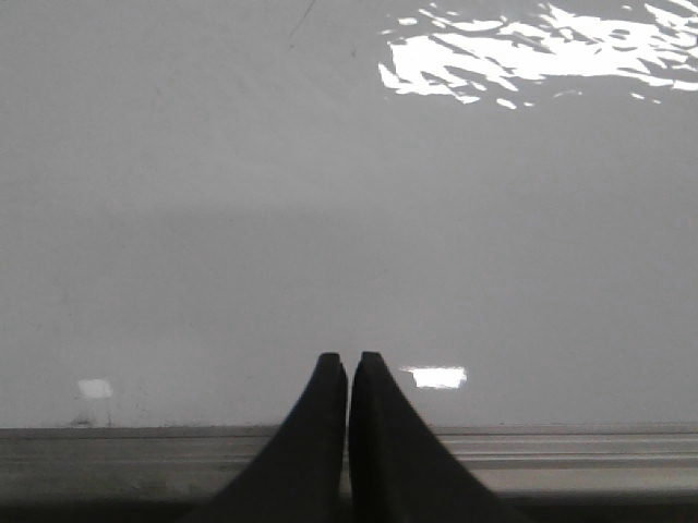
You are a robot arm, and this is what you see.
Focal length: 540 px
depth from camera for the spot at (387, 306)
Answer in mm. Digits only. 177
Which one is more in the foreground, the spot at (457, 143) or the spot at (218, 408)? spot at (218, 408)
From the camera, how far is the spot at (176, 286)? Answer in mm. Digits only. 180
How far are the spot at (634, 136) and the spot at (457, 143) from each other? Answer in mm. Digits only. 62
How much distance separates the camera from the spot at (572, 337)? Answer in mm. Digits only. 173
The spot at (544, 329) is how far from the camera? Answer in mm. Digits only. 174
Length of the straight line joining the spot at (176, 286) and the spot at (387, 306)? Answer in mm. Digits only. 71
